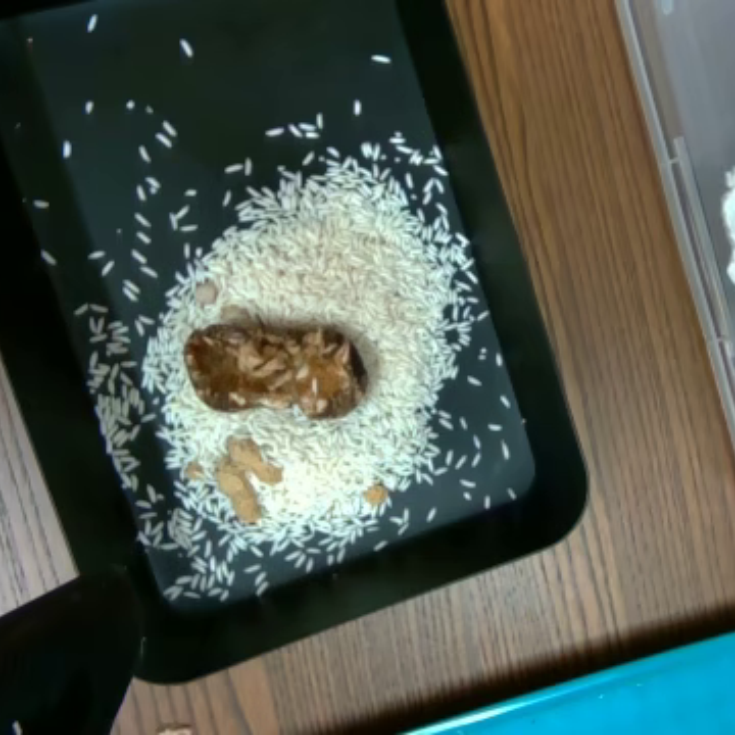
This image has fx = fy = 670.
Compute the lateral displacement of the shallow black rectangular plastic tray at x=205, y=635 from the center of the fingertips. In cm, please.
10.2 centimetres left
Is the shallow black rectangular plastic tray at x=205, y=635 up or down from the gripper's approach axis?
down
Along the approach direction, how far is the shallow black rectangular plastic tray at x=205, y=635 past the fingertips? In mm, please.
121 millimetres
